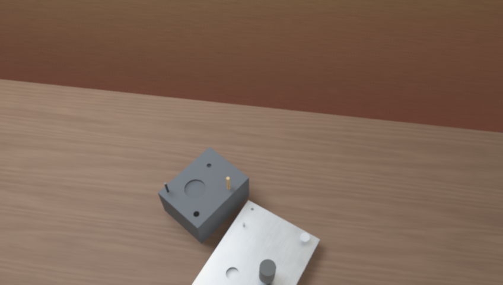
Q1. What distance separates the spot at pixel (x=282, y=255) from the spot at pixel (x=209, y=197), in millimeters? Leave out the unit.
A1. 168

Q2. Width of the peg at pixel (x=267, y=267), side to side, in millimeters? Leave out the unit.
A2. 28

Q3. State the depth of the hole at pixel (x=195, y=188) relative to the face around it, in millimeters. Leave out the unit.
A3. 6

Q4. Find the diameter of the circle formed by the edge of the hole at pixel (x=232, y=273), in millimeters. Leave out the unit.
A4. 24

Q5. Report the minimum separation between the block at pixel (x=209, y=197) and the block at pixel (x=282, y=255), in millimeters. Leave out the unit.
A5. 13

